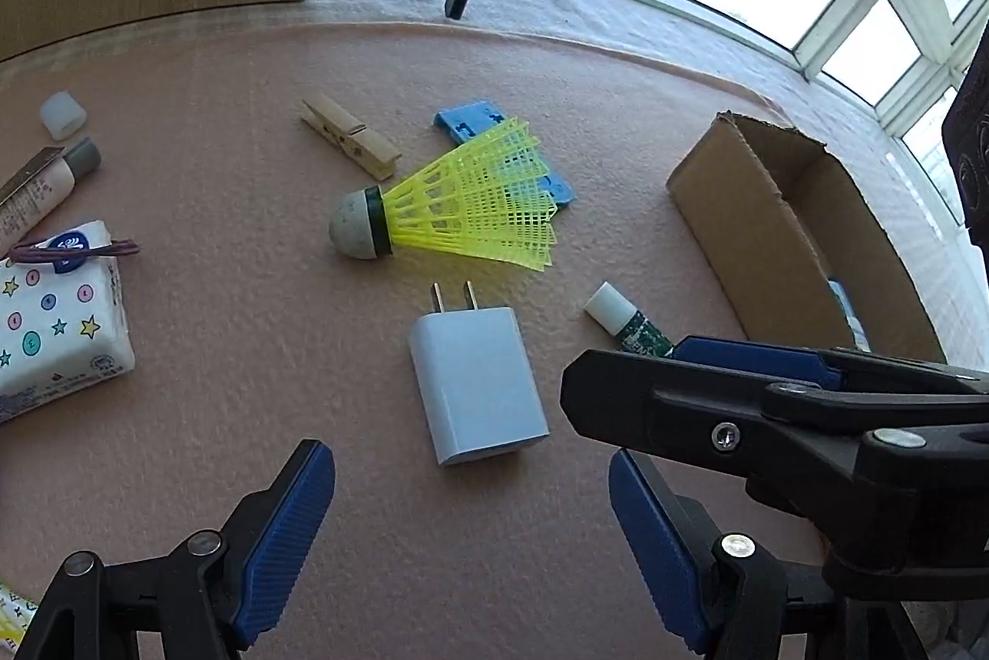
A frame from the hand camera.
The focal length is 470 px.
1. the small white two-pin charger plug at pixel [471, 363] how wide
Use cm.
The small white two-pin charger plug at pixel [471, 363]: about 3.6cm.
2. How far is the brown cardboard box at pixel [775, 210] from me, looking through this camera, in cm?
Somewhere near 19.3cm.
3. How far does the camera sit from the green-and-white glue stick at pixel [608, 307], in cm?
Roughly 19.0cm.
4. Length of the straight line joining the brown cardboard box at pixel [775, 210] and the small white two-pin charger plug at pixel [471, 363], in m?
I get 0.170m.
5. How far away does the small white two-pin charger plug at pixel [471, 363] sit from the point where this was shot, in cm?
About 14.7cm.
